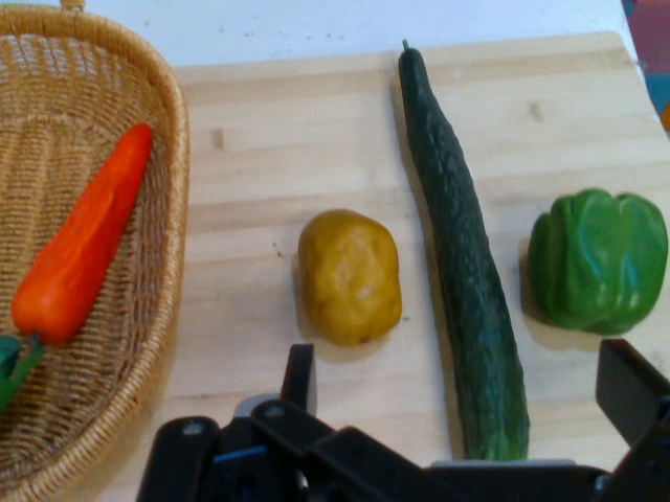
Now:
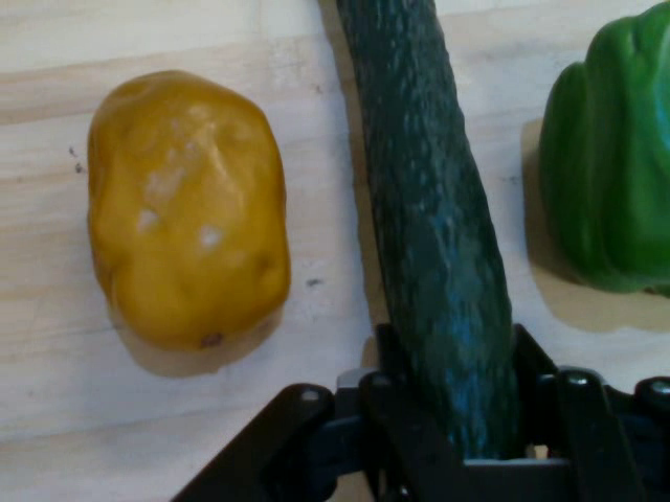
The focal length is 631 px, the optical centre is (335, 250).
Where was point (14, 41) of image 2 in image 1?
[240, 183]
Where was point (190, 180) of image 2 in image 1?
[360, 263]
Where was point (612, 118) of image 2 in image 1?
[560, 243]
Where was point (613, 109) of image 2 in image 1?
[560, 238]
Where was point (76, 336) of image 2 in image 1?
[284, 341]
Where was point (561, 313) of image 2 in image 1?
[539, 341]
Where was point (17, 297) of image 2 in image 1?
[252, 320]
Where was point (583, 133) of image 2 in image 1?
[547, 248]
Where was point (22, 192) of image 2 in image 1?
[251, 266]
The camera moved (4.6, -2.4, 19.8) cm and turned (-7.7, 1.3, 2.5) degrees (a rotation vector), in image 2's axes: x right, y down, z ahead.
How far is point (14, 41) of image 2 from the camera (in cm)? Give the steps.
Same point in image 1: (240, 183)
Lens distortion: small
Without the rotation = (240, 183) rotated by (7.7, -1.3, -2.5) degrees = (218, 100)
Shift in x = 218 - 14 = 204 px
Pixels from centre = 218 - 335 = -117 px
Depth = (focal length × move right - pixels from centre × move ahead) / shift = (631 × 4.6 - (-117) × 19.8) / 204 = (2902.6 - (-2316.6)) / 204 = 5219.2 / 204 = 25.6 cm
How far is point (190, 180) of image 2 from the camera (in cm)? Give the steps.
Same point in image 1: (360, 263)
Lens distortion: small
Without the rotation = (360, 263) rotated by (7.7, -1.3, -2.5) degrees = (344, 177)
Shift in x = 344 - 190 = 154 px
Pixels from centre = 344 - 335 = 9 px
Depth = (focal length × move right - pixels from centre × move ahead) / shift = (631 × 4.6 - 9 × 19.8) / 154 = (2902.6 - 178.2) / 154 = 2724.4 / 154 = 17.7 cm
